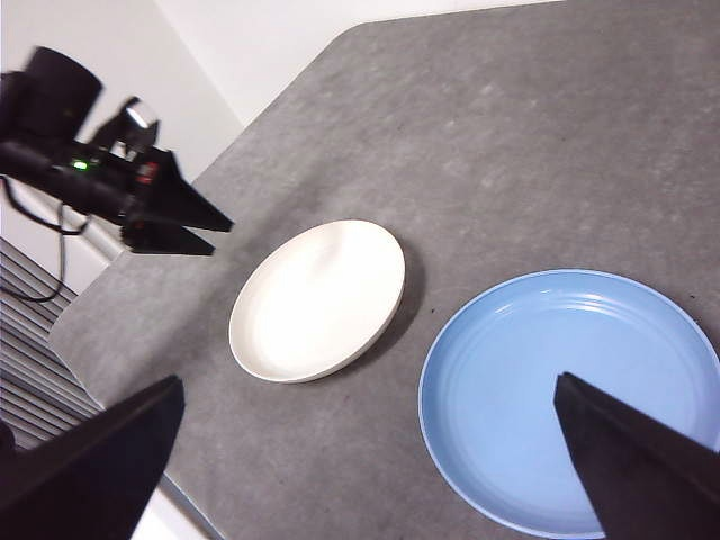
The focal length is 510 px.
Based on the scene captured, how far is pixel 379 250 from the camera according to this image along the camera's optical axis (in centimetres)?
52.3

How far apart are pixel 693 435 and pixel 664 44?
0.451 m

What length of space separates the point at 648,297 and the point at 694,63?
0.315 meters

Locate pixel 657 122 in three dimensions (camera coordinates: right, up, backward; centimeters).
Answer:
(28.1, 14.3, -49.8)

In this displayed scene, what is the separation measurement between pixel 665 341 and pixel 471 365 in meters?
0.136

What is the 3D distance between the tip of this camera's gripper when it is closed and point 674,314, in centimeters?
30.7

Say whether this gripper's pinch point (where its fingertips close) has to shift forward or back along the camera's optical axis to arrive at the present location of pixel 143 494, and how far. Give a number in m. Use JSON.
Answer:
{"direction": "back", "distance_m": 0.017}

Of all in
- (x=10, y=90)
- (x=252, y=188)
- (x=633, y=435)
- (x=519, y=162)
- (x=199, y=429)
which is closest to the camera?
(x=633, y=435)

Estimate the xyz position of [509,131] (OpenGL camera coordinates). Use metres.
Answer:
(0.161, 0.158, -0.585)

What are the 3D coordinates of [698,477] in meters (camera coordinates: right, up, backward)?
(0.050, -0.032, -0.077)

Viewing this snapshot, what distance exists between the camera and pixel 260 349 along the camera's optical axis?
0.519m

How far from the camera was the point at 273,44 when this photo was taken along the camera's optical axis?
116.3 cm

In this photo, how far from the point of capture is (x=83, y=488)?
0.285ft

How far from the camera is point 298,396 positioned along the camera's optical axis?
1.552 ft

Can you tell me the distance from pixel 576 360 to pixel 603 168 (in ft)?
0.697

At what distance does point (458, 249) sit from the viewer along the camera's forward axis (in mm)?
503

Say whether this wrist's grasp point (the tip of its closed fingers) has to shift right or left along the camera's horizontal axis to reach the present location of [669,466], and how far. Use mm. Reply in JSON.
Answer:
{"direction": "right", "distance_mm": 47}

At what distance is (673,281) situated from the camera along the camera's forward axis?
1.280 ft

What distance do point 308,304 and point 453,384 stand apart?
0.201 metres

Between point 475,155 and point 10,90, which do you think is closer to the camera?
point 10,90

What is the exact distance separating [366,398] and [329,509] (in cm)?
9.1

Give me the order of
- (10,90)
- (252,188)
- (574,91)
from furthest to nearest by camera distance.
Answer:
(252,188) > (574,91) > (10,90)

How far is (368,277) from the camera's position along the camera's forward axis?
0.519 metres

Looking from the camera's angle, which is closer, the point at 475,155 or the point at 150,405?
the point at 150,405

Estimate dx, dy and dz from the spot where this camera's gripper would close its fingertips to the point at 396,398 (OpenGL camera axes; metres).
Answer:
(0.022, -0.080, -0.303)

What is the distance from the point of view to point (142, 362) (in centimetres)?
60.1

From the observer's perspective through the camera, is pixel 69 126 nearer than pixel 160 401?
No
